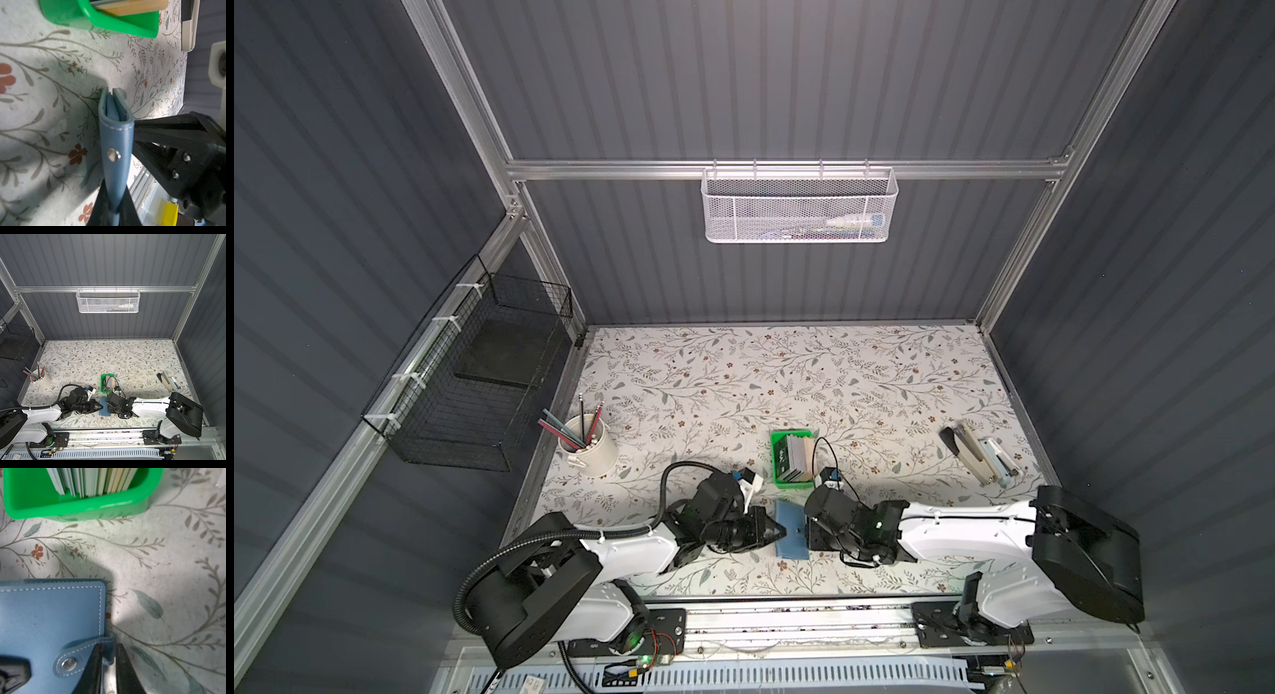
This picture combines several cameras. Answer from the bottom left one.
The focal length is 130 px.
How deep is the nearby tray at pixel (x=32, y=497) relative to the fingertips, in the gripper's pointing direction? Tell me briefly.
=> Approx. 4.5 cm.
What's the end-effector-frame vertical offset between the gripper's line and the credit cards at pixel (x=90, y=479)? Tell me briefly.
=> That's 10.3 cm up, gripper frame.
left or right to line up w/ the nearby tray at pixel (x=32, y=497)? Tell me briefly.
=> The nearby tray at pixel (x=32, y=497)? left.
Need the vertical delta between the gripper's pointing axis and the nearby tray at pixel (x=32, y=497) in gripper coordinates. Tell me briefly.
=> You need 9.5 cm up.
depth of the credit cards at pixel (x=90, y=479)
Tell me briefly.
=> Somewhere near 7.6 cm.
